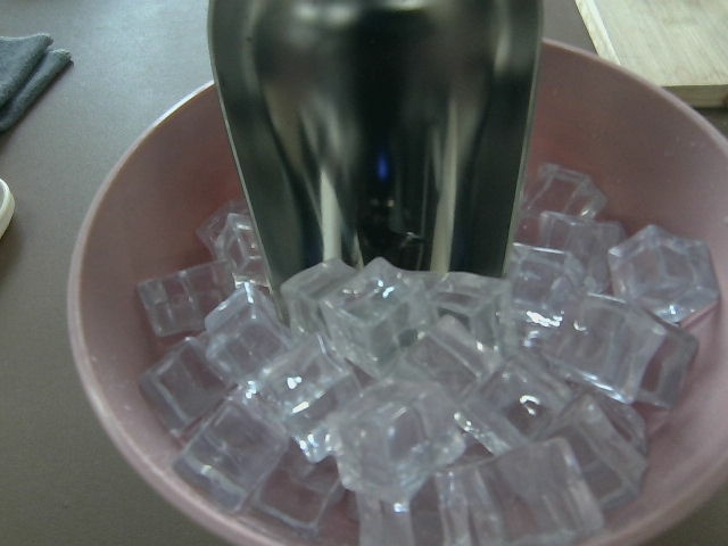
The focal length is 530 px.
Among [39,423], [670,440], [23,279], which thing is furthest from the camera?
[23,279]

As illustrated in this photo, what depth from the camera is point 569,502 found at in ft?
0.36

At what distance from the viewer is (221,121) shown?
0.720 ft

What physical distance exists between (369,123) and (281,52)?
0.098 ft

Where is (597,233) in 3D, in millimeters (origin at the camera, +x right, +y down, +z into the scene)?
(88, -16, 201)

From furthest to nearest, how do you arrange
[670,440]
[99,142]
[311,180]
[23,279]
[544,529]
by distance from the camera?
[99,142] → [23,279] → [311,180] → [670,440] → [544,529]

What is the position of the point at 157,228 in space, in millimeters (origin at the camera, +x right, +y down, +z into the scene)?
(-81, -19, 206)

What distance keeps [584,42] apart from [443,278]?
31.6cm

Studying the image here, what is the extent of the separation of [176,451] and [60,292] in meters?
0.18

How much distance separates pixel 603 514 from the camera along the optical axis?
11.8 centimetres

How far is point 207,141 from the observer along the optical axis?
21.7cm

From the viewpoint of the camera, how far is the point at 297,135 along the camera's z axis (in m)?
0.15

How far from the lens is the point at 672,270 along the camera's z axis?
0.18 meters

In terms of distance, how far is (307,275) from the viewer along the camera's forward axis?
0.15m

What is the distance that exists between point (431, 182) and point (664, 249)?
0.09 metres

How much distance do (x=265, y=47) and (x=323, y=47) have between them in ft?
0.05

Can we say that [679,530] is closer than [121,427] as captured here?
No

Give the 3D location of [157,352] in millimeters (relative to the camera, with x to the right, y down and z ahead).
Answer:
(-74, 27, 188)

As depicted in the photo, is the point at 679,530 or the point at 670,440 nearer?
the point at 670,440

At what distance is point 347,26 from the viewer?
0.14m

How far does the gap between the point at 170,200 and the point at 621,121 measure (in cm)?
17.8

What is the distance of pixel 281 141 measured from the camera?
0.510 feet
